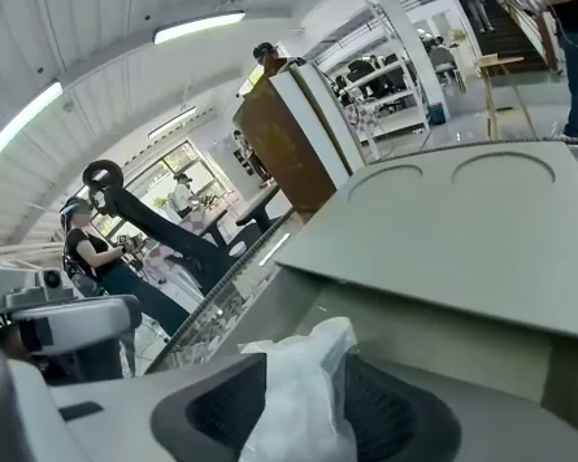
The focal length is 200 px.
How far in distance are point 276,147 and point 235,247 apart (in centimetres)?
80.5

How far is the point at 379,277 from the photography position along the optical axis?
103mm

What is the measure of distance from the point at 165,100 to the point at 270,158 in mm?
4342

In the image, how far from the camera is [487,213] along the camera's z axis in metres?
0.08

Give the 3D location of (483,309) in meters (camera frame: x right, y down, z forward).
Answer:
(0.079, 0.029, 0.053)

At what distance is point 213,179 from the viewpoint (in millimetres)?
4859

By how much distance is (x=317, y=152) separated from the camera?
0.26 metres

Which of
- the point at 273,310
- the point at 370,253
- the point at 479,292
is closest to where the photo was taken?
the point at 479,292

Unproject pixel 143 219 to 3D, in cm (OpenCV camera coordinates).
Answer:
(-48.9, -4.9, 59.5)

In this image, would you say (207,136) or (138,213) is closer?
(138,213)

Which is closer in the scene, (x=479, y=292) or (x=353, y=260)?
(x=479, y=292)

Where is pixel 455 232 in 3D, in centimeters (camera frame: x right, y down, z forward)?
(9.5, -0.2, 9.0)

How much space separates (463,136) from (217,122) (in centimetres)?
525.8

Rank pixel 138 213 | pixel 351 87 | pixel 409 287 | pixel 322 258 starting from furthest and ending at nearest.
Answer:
pixel 351 87
pixel 138 213
pixel 322 258
pixel 409 287

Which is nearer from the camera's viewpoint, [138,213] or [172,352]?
[172,352]

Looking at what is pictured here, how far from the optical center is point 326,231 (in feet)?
0.58

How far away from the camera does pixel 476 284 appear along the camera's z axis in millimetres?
63

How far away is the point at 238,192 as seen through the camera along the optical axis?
5.05 metres

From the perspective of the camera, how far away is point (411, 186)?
153 millimetres

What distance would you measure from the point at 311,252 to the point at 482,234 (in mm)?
123

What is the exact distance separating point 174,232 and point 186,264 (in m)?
0.22

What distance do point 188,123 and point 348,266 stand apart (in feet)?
19.15

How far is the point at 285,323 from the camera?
0.581 ft
